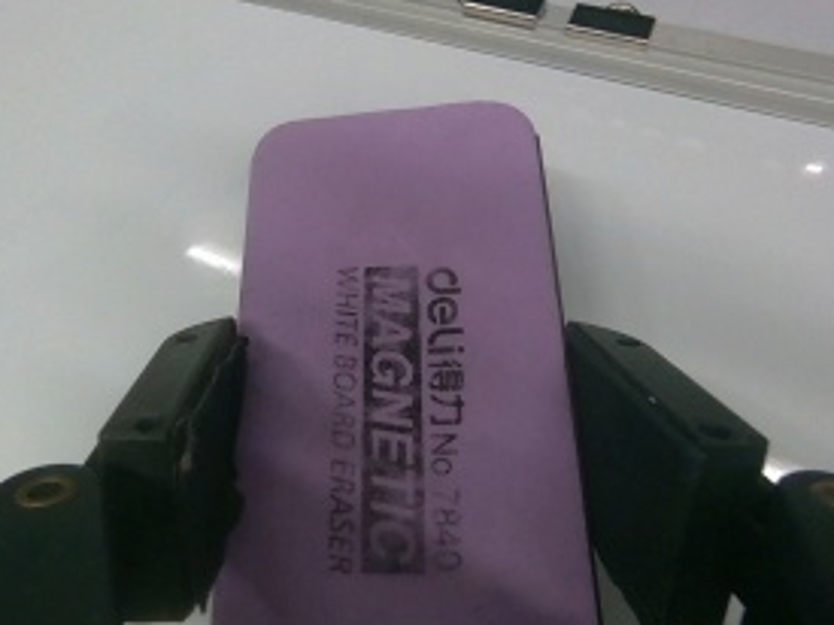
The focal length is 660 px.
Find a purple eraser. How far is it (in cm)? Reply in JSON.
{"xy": [407, 593], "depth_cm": 7.8}
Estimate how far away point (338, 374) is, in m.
0.090
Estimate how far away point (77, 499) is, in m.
0.065
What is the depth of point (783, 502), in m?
0.064
